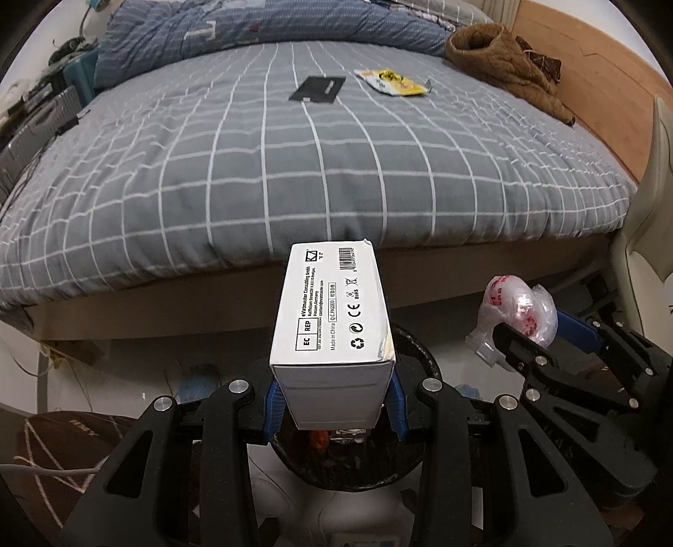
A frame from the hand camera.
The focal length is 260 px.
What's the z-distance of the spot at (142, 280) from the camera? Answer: 8.4 in
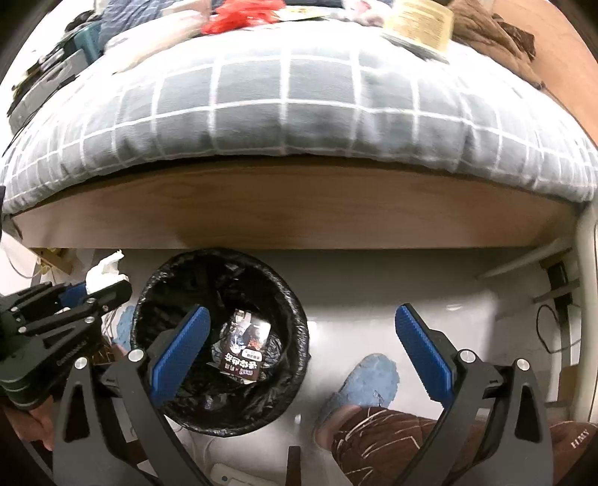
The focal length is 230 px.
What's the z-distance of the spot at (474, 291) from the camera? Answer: 22.4 in
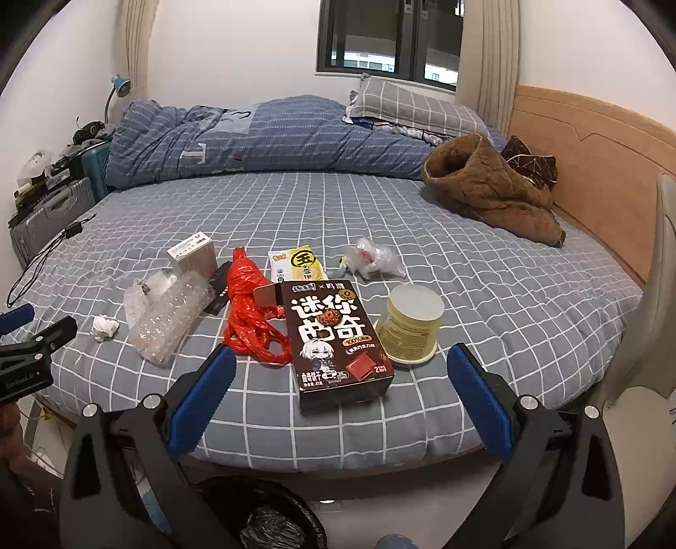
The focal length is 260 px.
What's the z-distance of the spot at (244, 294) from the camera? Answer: 12.6 in
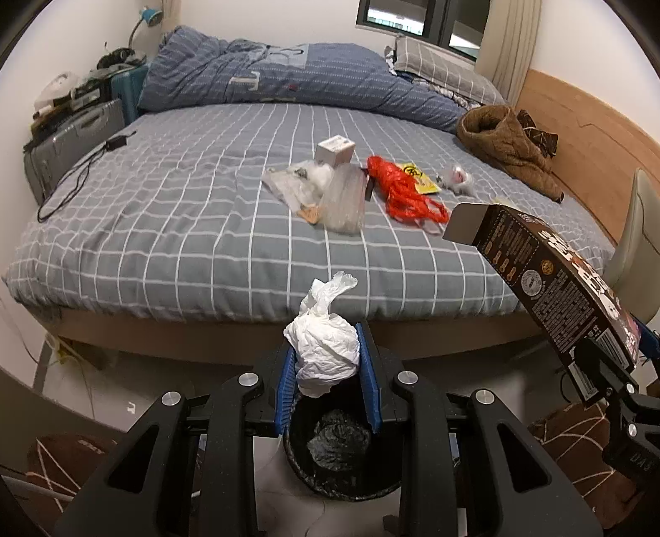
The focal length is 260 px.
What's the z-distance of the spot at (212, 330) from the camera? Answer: 13.9 in
